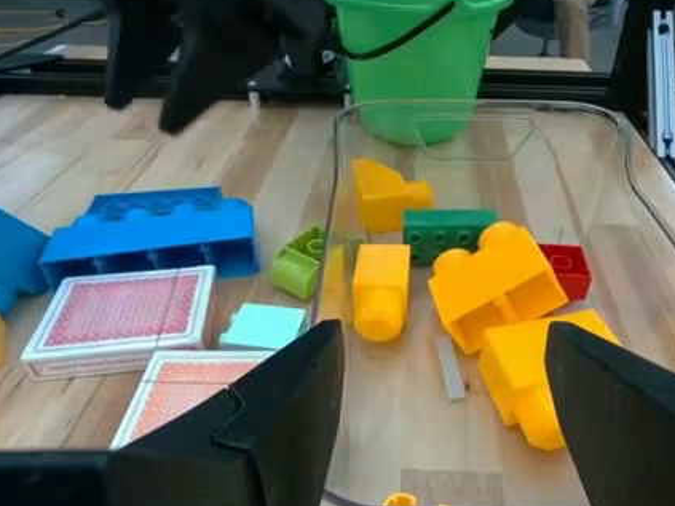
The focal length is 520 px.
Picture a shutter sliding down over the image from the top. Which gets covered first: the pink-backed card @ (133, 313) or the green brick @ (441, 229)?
the green brick
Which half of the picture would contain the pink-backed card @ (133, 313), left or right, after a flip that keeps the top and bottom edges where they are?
right
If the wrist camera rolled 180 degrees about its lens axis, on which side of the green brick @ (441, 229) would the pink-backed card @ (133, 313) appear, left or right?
right
